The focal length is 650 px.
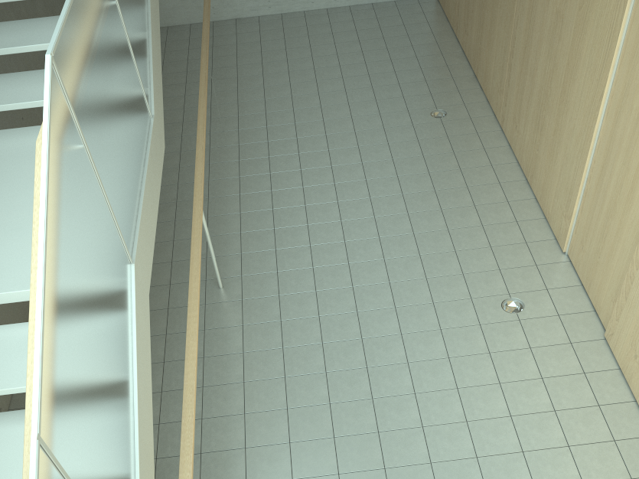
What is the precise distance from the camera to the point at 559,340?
509cm

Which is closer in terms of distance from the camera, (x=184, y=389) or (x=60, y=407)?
(x=60, y=407)

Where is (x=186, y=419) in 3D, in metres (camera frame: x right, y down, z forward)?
(-0.78, 1.00, 3.66)

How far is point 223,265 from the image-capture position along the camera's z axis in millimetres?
6207

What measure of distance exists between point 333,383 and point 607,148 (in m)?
2.64

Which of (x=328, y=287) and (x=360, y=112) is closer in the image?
(x=328, y=287)

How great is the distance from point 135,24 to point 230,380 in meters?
2.41

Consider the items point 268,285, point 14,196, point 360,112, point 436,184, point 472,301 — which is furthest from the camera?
point 360,112

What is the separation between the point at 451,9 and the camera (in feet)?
32.2

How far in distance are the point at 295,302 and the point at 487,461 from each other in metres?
2.23

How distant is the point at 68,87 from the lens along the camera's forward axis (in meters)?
3.12

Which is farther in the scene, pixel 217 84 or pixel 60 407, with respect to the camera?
pixel 217 84

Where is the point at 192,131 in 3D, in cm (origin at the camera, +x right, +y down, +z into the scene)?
(-144, -116, 822)

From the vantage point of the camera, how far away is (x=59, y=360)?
2.32 meters

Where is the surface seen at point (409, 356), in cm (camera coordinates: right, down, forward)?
(70, 88, 509)

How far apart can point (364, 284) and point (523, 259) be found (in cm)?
142

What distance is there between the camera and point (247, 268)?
20.1ft

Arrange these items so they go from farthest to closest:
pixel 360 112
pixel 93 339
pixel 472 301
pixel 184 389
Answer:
pixel 360 112 > pixel 472 301 > pixel 184 389 > pixel 93 339

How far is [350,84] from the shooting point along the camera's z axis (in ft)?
28.9

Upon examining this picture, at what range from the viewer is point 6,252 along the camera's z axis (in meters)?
3.84

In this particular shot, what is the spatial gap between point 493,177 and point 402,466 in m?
3.65

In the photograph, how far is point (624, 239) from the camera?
485 centimetres

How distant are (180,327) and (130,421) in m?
2.63
